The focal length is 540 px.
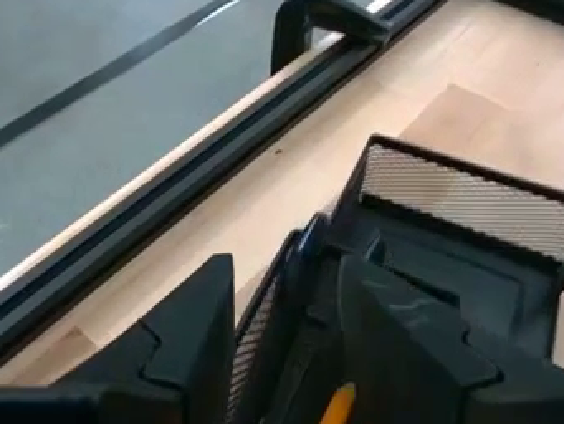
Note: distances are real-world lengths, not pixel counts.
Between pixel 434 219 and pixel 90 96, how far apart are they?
5.009ft

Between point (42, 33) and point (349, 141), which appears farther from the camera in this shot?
point (42, 33)

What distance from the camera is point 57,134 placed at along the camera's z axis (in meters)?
1.499

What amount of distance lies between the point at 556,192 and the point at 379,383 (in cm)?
19.1

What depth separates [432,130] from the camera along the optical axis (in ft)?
1.107

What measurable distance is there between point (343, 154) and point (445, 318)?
0.248m

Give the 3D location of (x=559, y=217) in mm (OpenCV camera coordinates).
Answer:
(123, 2, 248)

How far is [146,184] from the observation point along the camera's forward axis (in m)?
0.280

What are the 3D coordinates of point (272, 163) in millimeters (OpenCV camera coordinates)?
(-7, -29, 315)

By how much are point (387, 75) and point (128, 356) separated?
0.338 meters

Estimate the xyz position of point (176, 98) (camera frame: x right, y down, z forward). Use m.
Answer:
(-0.327, -0.348, 1.610)

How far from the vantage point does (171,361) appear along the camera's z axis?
0.064 m

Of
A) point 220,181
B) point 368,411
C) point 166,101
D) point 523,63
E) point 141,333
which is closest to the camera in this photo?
point 141,333

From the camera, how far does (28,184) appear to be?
137.9cm

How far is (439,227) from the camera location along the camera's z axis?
0.938ft

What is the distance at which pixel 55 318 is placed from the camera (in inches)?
9.57

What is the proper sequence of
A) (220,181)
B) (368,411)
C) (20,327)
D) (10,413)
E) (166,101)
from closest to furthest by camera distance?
(10,413) < (368,411) < (20,327) < (220,181) < (166,101)

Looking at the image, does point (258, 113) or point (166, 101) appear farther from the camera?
point (166, 101)

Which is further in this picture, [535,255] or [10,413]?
[535,255]

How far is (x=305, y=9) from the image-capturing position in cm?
36.3

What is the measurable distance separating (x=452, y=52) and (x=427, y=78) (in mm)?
38

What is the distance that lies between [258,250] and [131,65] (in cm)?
159.1

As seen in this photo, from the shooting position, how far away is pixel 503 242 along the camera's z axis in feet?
0.901
